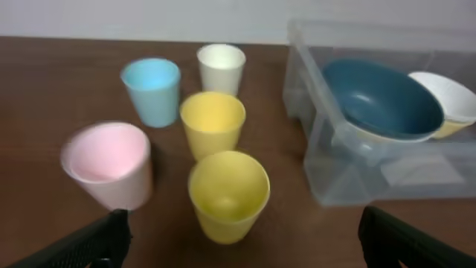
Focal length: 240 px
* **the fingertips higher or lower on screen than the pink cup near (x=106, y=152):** lower
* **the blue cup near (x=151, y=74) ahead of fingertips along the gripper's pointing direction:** 0.298 metres
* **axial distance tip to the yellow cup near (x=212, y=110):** 0.242 metres
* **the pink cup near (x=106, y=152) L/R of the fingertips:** left
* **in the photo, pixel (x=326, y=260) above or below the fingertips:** below
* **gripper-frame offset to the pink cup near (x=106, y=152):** left by 0.155 metres; down by 0.071 metres; forward by 0.170 metres
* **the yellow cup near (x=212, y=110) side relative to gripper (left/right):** left
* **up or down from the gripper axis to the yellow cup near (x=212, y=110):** down
